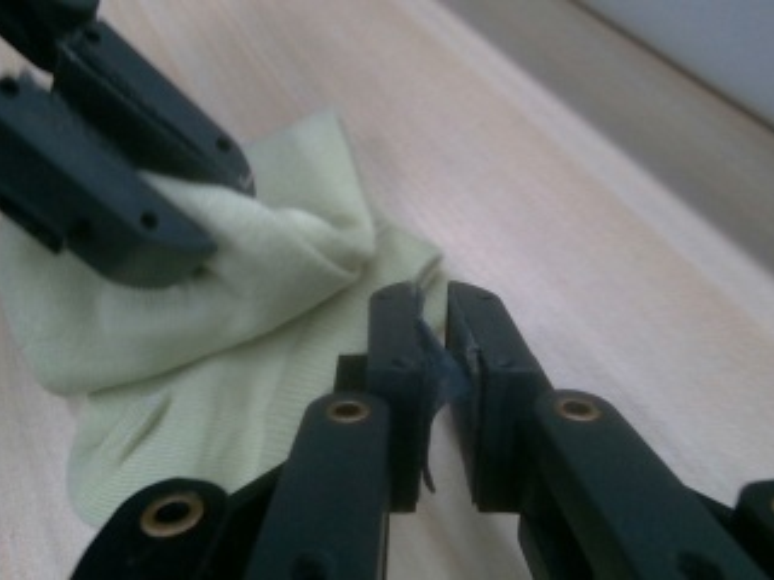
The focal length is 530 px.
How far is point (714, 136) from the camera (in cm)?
14.2
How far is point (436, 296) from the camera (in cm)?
12.4
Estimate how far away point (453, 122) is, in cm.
16.2
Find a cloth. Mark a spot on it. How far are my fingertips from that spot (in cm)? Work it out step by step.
Where the fingertips would meet: at (422, 320), depth ~ 11.2 cm
Cloth: at (199, 358), depth ~ 12.3 cm
Ahead = object depth - fingertip depth = 12.3 - 11.2 = 1.1 cm
Right of the fingertips ~ -5.1 cm
Down from the fingertips ~ 1.0 cm
Straight-line distance = sqrt(ahead**2 + right**2 + down**2) = sqrt(1.1**2 + (-5.1)**2 + 1.0**2) = 5.3 cm
